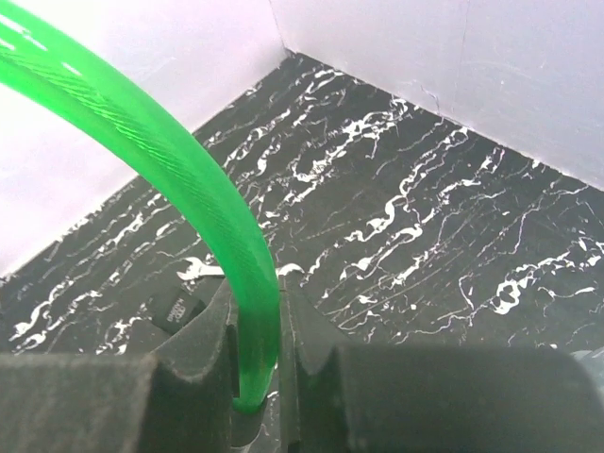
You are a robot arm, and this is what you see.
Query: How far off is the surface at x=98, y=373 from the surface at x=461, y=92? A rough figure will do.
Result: Approximately 62 centimeters
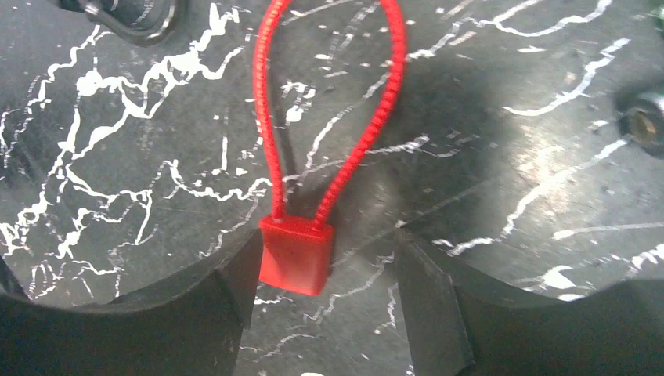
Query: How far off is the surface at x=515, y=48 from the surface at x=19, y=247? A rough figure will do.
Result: Approximately 35 centimeters
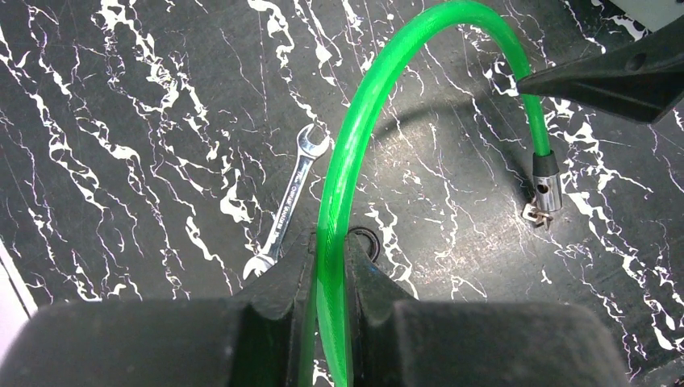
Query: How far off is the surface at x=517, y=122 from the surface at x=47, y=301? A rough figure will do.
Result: Approximately 55 centimeters
